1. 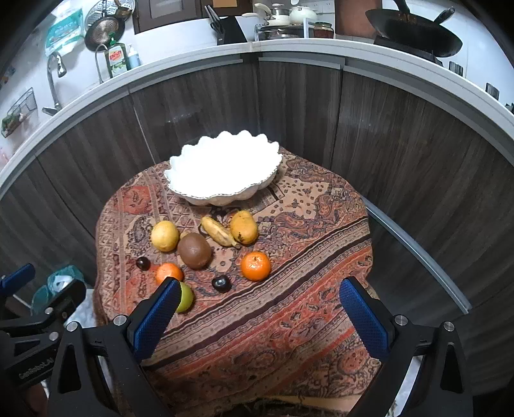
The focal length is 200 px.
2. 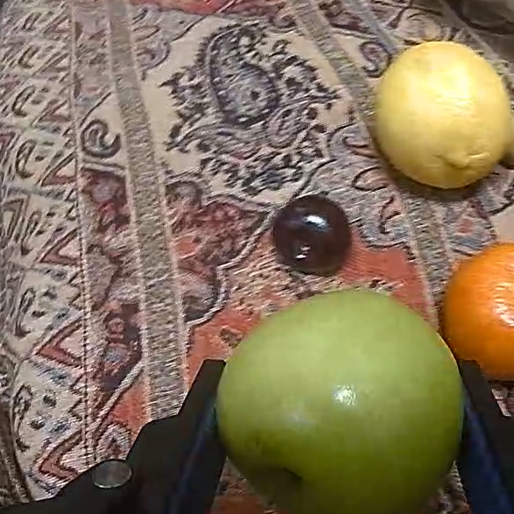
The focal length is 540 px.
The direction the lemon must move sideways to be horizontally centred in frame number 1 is right.
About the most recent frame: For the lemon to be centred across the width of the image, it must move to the left.
